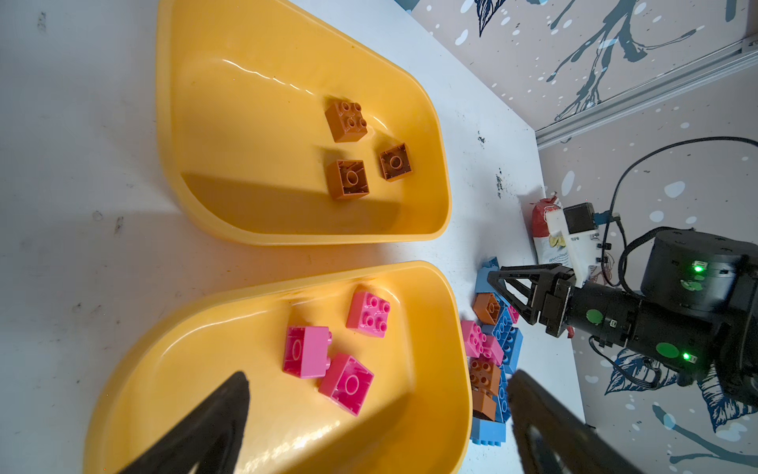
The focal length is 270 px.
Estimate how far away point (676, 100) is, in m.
0.596
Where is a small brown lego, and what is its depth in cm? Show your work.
Position in the image: (343, 114)
Edges: (329, 127), (361, 115)
Size in pixels = √((361 − 329)² + (127 − 115)²) = 34 px
True size ≈ 3.5 cm
Distance from the camera = focal length × true size ÷ size in pixels = 270 × 3.5 ÷ 34 = 27.8 cm
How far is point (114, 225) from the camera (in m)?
0.157
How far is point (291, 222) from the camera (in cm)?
22.7
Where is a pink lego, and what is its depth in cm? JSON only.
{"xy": [306, 361], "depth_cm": 18.3}
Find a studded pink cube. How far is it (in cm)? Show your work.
Position in the image: (369, 308)
Edges: (350, 309), (387, 318)
Size in pixels = √((387 − 350)² + (318 − 309)²) = 38 px
True size ≈ 3.6 cm
Distance from the camera = focal length × true size ÷ size in pixels = 270 × 3.6 ÷ 38 = 25.6 cm
